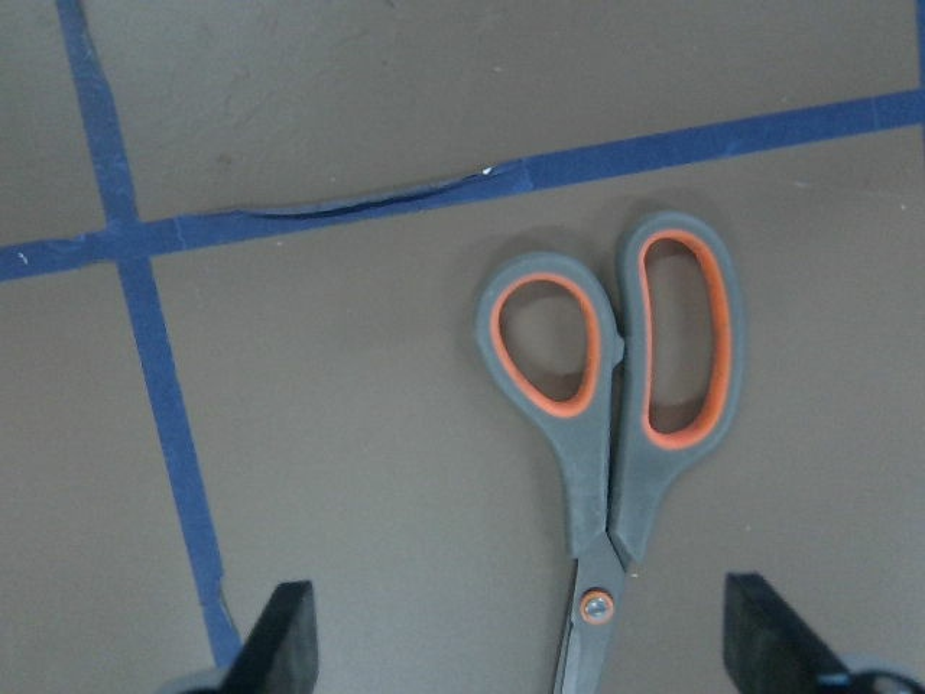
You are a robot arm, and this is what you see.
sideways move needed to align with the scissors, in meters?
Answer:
0.032 to the right
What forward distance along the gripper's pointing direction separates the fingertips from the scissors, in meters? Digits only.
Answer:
0.043
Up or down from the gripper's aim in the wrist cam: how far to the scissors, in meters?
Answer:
0.009 up
